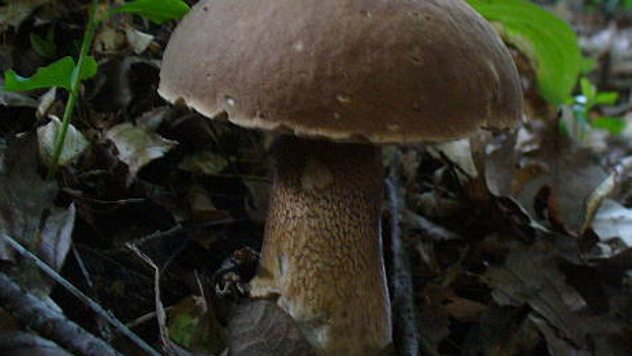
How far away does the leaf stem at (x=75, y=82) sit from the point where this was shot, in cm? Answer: Roughly 24.1 centimetres.
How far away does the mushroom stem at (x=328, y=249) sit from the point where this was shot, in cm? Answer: Roughly 27.4 centimetres.
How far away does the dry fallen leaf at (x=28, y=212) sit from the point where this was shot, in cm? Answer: Roughly 24.1 centimetres.
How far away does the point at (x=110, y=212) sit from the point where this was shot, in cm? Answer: Roughly 27.7 centimetres.
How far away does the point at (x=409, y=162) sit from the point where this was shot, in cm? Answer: Roughly 39.3 centimetres.
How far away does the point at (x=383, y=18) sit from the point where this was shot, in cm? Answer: Roughly 23.3 centimetres.
